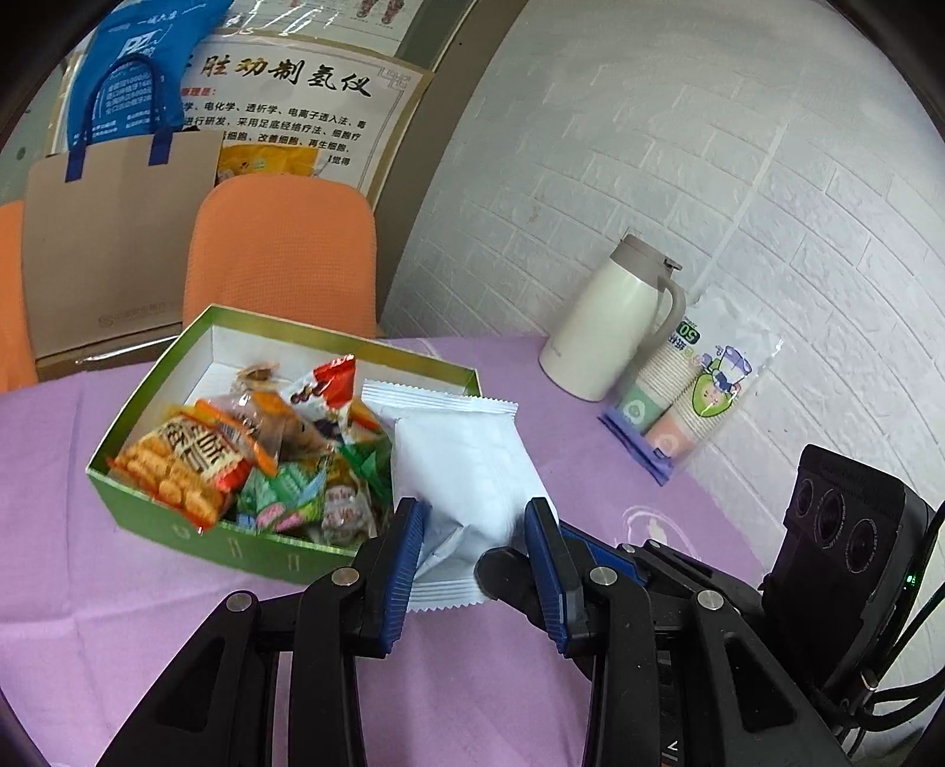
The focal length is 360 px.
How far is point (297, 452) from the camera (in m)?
0.201
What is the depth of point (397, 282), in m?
1.072
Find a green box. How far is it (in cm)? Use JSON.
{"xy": [224, 339], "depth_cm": 29.3}
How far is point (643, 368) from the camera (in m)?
0.489
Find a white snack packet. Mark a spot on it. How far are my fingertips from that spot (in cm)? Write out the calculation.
Where the fingertips would meet: pixel (473, 509), depth ≈ 13.1 cm
White snack packet: pixel (460, 456), depth ≈ 12.8 cm
Ahead = object depth - fingertip depth = 12.8 - 13.1 = -0.3 cm
Right of the fingertips ≈ -0.5 cm
Down from the fingertips ≈ -2.0 cm
Straight-line distance = √(ahead² + right² + down²) = √((-0.3)² + (-0.5)² + (-2.0)²) = 2.1 cm
